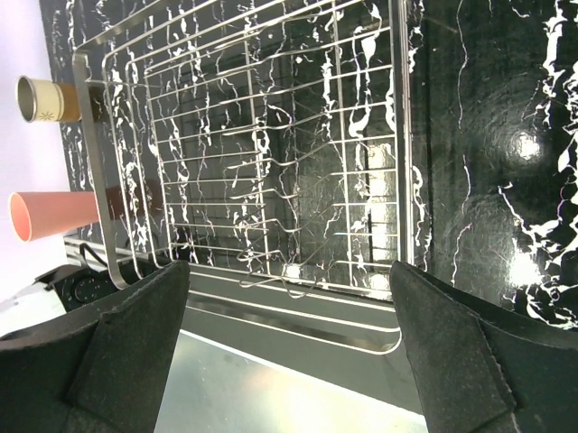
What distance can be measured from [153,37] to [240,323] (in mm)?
433

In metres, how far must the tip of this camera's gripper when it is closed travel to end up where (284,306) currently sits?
0.320

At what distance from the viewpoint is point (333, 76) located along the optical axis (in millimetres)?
360

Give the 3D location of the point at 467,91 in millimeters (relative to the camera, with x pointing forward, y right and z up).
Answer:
(294, 147, 108)

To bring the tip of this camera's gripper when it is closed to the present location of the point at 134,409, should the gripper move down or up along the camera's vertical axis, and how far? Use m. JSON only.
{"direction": "down", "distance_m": 0.033}

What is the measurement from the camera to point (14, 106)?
28.05 inches

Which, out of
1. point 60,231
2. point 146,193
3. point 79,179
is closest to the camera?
point 146,193

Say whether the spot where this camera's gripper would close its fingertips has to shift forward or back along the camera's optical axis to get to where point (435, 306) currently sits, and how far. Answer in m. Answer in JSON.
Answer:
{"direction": "back", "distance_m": 0.047}

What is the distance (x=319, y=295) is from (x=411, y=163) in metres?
0.187

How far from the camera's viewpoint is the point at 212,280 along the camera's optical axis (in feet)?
1.731

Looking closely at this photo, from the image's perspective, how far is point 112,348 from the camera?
86 mm

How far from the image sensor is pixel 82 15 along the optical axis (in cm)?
60.3

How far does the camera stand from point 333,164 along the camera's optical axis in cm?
37.9

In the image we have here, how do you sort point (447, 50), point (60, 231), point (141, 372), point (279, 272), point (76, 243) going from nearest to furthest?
point (141, 372) → point (447, 50) → point (279, 272) → point (60, 231) → point (76, 243)

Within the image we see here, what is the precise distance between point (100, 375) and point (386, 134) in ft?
1.036

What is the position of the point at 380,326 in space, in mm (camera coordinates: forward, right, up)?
(380, 95, -114)

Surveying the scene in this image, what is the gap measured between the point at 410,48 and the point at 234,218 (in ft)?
0.956

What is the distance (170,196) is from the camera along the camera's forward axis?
0.553 meters

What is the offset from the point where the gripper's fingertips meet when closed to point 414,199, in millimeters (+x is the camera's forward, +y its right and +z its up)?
(187, 117, 39)

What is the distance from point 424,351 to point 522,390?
0.155 feet

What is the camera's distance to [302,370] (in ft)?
1.497

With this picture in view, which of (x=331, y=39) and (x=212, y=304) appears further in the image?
(x=212, y=304)

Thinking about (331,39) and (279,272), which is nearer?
(331,39)

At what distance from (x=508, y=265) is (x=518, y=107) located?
0.130m

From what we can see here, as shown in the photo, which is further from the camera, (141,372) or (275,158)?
(275,158)

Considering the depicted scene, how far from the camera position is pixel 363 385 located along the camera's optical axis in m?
0.407

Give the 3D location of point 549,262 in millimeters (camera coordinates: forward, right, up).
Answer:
(283, 208, -34)
